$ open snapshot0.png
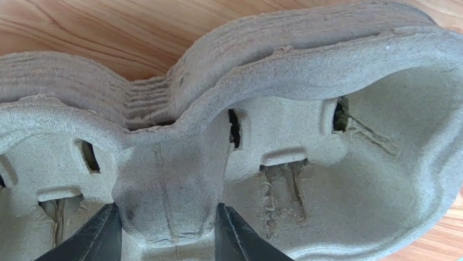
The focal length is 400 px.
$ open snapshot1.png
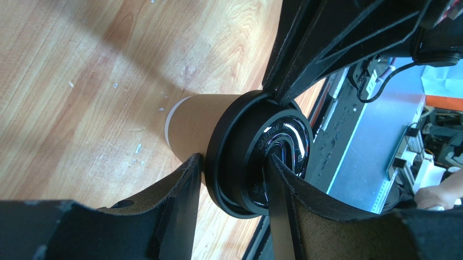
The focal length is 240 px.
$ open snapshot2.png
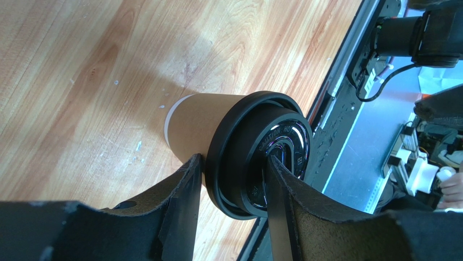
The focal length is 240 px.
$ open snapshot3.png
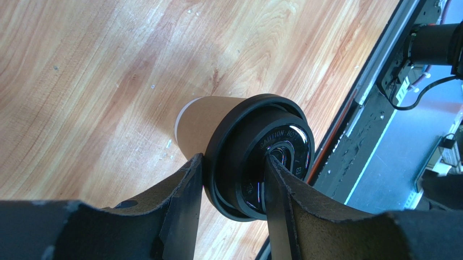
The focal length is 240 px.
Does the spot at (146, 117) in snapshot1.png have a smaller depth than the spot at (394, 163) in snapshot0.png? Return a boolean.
False
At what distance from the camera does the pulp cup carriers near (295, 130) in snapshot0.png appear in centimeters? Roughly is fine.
18 cm
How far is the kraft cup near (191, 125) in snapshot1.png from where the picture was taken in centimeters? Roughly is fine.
16 cm
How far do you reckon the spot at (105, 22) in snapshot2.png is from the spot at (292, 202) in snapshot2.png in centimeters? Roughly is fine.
16 cm
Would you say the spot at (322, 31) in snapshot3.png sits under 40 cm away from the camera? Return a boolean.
True
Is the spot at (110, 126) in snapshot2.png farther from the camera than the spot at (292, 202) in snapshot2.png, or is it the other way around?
The spot at (110, 126) in snapshot2.png
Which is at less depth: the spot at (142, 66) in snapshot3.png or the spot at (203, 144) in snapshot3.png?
The spot at (203, 144) in snapshot3.png
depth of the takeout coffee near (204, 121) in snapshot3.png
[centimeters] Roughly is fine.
16 cm
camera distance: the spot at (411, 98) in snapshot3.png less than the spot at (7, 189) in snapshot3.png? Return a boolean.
False
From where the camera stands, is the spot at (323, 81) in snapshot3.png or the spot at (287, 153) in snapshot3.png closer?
The spot at (287, 153) in snapshot3.png
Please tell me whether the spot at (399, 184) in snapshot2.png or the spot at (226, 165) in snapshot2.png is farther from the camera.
The spot at (399, 184) in snapshot2.png
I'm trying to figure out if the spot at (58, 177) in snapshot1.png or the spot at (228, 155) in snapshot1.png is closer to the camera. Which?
The spot at (228, 155) in snapshot1.png
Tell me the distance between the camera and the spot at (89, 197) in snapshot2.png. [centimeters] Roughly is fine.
18 cm
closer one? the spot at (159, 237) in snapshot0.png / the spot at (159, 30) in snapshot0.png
The spot at (159, 237) in snapshot0.png
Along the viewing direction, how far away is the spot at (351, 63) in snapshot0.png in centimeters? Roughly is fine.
12 cm
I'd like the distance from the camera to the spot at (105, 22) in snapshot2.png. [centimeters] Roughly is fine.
16 cm
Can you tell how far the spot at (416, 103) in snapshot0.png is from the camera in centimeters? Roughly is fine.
15 cm
